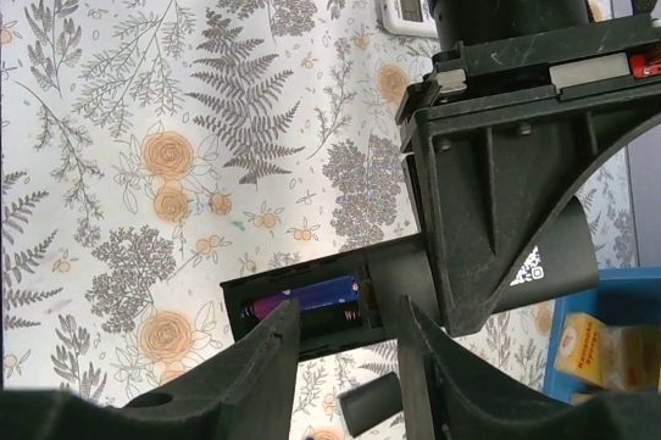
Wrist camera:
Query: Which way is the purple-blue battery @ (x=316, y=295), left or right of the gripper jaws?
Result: Pretty sure it's left.
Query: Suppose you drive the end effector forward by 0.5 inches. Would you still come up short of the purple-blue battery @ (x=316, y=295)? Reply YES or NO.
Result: YES.
